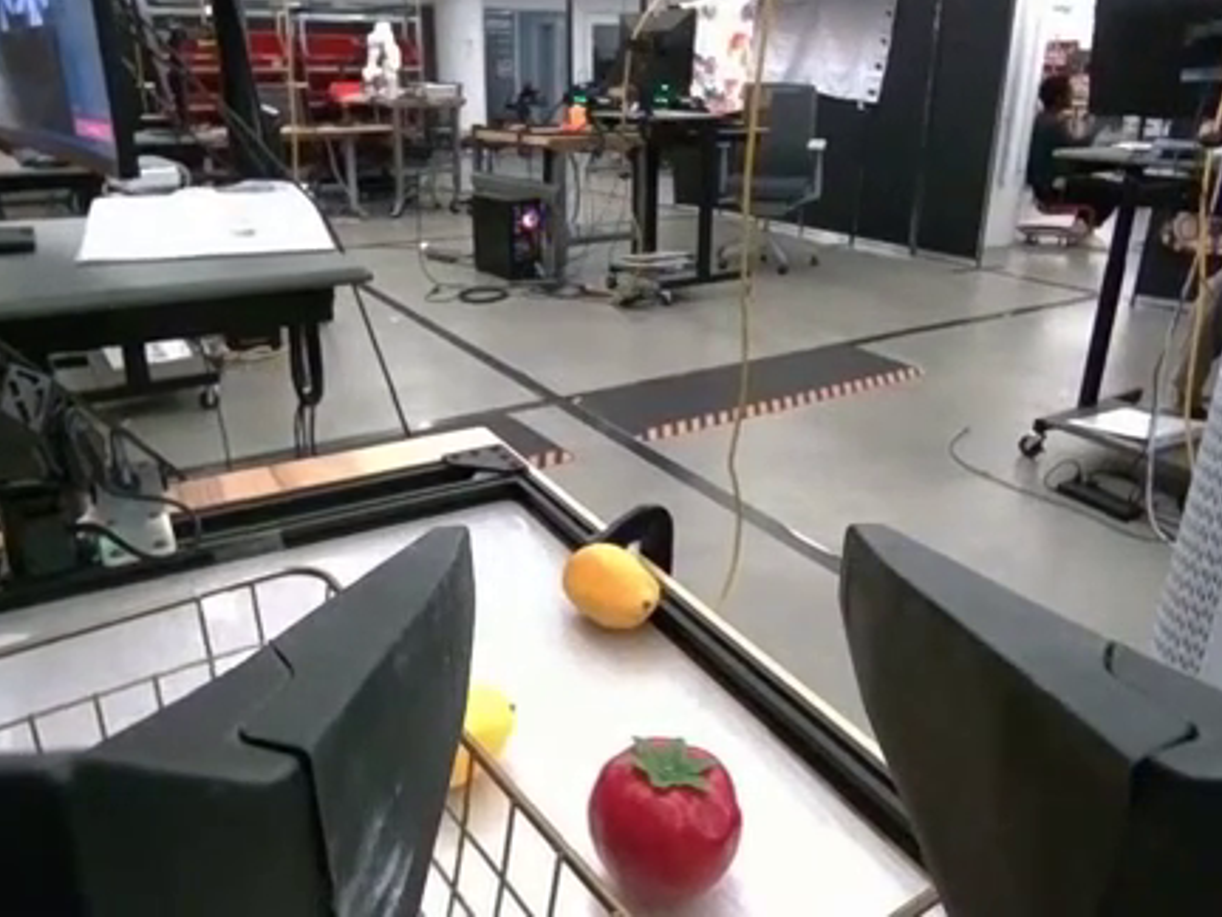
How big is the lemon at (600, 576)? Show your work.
Real span ≈ 6.5 cm
Endpoints: (576, 552), (644, 620)
Span in pixels = √((644 - 576)² + (620 - 552)²) = 96 px
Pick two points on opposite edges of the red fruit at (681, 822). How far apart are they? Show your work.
Real span ≈ 6.7 cm
Endpoints: (589, 822), (739, 822)
Span in pixels = 739 - 589 = 150 px
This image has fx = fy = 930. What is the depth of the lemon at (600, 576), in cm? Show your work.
Depth = focal length · real span / span in pixels = 930 · 6.5 / 96 = 63.0 cm
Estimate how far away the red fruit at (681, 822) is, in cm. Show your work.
Depth = focal length · real span / span in pixels = 930 · 6.7 / 150 = 41.5 cm
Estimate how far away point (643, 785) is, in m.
0.411
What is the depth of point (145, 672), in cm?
59.3
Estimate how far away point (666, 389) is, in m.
3.684
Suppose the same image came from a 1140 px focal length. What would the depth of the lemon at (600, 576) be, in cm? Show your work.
Depth = focal length · real span / span in pixels = 1140 · 6.5 / 96 = 77.2 cm
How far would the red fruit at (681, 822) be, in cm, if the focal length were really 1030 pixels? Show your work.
Depth = focal length · real span / span in pixels = 1030 · 6.7 / 150 = 46.0 cm
